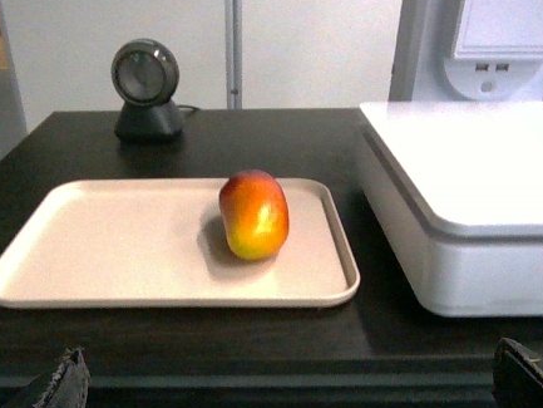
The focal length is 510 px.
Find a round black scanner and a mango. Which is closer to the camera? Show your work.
Round black scanner: pixel (144, 88), depth ≈ 69.7 cm
Mango: pixel (255, 215), depth ≈ 42.1 cm
Depths: 42.1 < 69.7
Closer: mango
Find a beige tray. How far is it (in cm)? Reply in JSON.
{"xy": [118, 257], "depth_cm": 45.3}
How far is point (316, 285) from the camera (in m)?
0.414
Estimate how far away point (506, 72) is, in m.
0.604
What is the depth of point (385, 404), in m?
0.352
